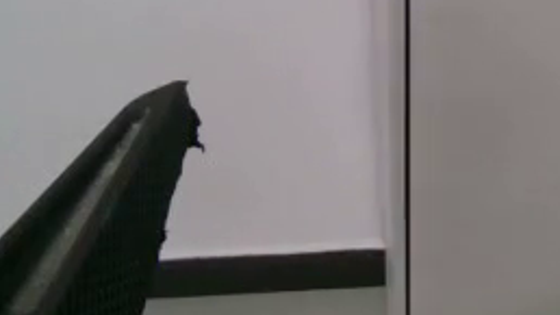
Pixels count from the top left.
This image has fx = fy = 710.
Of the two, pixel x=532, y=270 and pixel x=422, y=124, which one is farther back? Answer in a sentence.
I think pixel x=532, y=270.
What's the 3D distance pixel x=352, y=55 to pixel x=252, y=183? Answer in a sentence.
That's roughly 7.4 inches.
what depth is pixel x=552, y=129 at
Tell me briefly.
Around 15.9 inches.
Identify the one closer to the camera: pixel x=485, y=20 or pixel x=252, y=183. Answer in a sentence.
Pixel x=485, y=20 is nearer the lens.
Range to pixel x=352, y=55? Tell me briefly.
Roughly 26.1 inches from the viewpoint.
